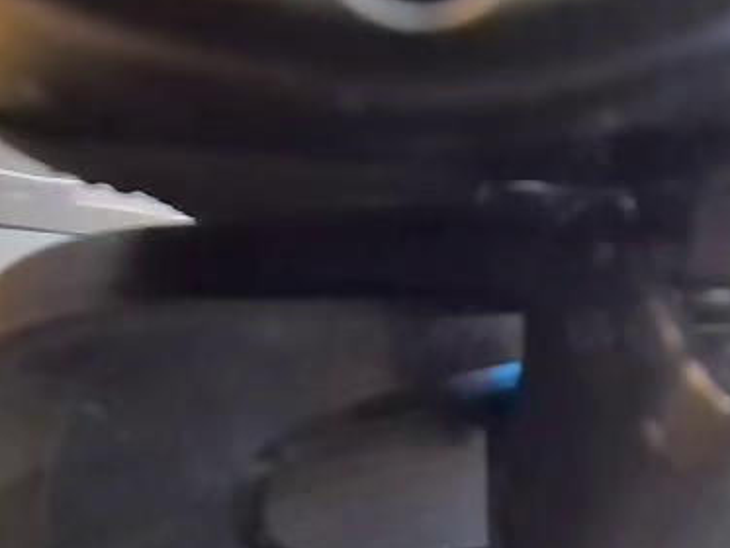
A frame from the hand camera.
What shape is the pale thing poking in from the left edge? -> It narrows to a sharp point on its right end, with a bumpy upper edge.
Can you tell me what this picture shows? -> It is a blurry close-up of dark, shadowy surfaces, with a pale pointed piece at the left, a small blue patch lower down and part of a light ring at the top.
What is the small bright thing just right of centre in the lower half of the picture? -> A blurry bright blue patch
In this image, is the spot @ (235, 513) over 40 mm away from the camera? -> Yes.
